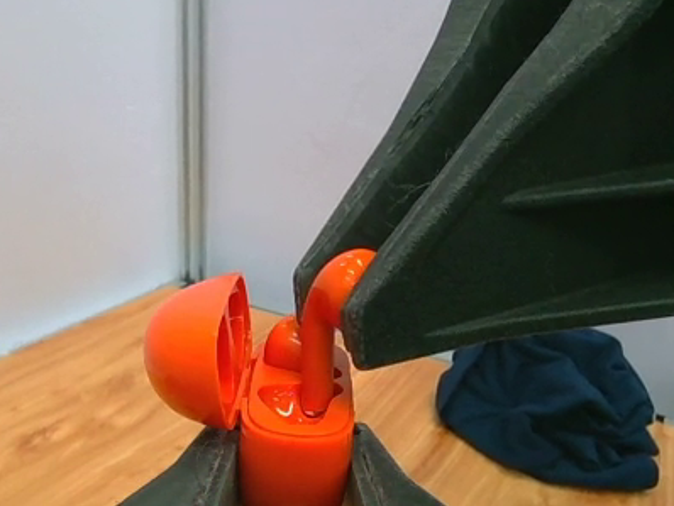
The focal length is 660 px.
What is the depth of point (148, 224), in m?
0.906
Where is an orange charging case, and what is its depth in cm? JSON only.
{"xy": [205, 369], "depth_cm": 10.9}
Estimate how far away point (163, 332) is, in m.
0.115
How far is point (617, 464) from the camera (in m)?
0.553
